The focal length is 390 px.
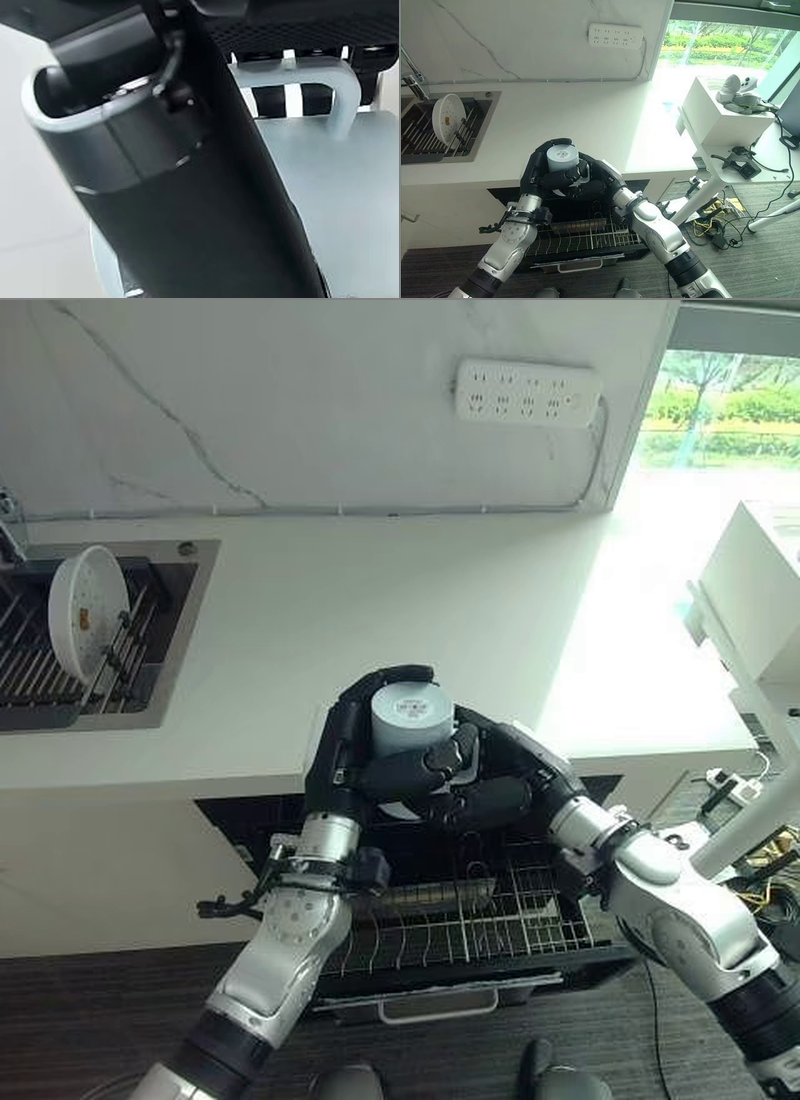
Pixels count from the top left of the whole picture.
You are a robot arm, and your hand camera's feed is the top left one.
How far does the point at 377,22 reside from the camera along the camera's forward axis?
0.07m

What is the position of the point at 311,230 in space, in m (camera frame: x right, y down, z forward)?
(0.038, 0.028, 0.130)

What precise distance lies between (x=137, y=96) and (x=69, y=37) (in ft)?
0.04

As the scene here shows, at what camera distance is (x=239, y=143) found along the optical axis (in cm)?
6.0

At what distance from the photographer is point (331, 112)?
13.1cm

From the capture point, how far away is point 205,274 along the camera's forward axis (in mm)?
65

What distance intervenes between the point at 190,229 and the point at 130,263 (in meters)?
0.01

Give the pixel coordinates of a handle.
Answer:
[346,98]

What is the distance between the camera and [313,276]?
7.5 cm

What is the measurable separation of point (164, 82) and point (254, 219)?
2.6 cm

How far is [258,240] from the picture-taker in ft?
0.21

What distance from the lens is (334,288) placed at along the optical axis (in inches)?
5.14

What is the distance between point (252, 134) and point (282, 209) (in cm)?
1.5

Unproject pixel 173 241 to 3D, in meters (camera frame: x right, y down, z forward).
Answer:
(-0.004, 0.014, 0.062)

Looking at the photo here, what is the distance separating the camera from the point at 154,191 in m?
0.06
